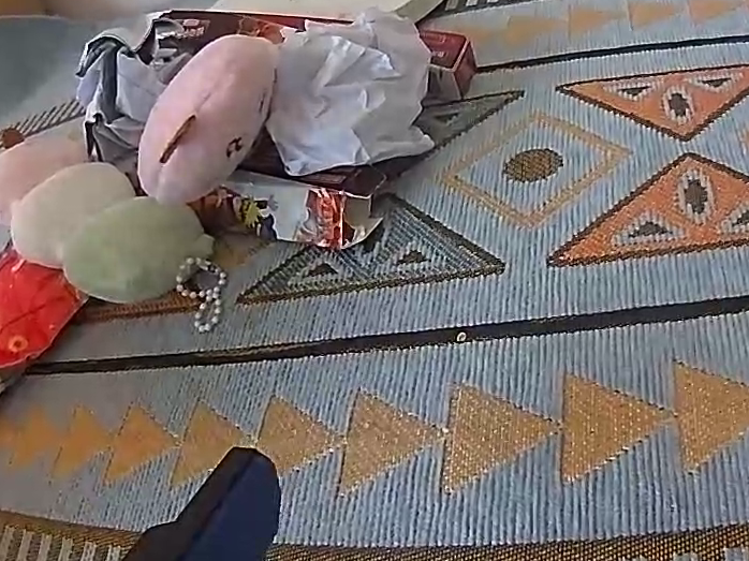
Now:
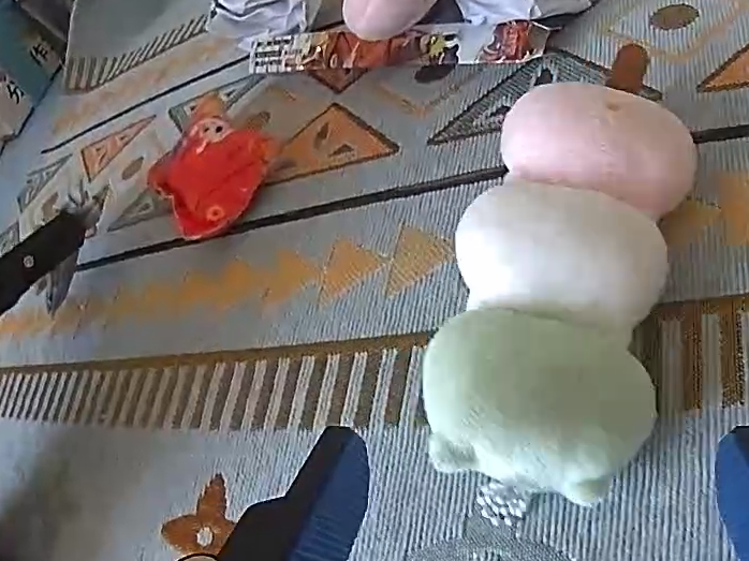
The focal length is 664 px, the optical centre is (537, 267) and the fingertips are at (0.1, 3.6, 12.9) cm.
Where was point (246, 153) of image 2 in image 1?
[57, 284]
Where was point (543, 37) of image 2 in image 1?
[377, 184]
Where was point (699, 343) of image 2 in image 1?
out of view
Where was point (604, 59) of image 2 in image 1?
[444, 215]
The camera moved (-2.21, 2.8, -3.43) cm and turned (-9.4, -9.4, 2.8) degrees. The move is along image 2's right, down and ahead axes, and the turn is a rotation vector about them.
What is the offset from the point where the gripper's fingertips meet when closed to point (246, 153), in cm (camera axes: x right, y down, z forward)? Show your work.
Same point in image 1: (57, 284)
Lens distortion: too large to triangulate
Depth by eye ≈ 25.0 cm
Right of the camera ≈ -11.9 cm
Down from the camera ≈ -4.7 cm
Offset = (right, down, depth) − fingertips = (-11.9, -4.7, 25.0) − (0.1, 3.6, 12.9) = (-12.0, -8.3, 12.1) cm
Between the fingers? no
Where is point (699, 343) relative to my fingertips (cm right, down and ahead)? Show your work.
Same point in image 1: out of view, so can't triangulate
Depth by eye ≈ 16.8 cm
Right of the camera = (x − centre x) × depth / focal length = (699 − 537) × 16.8 / 664 = 4.1 cm
Down from the camera = (y − centre y) × depth / focal length = (343 − 267) × 16.8 / 664 = 1.9 cm
Offset = (right, down, depth) − fingertips = (4.1, 1.9, 16.8) − (0.1, 3.6, 12.9) = (4.0, -1.7, 3.9) cm
Between the fingers? no
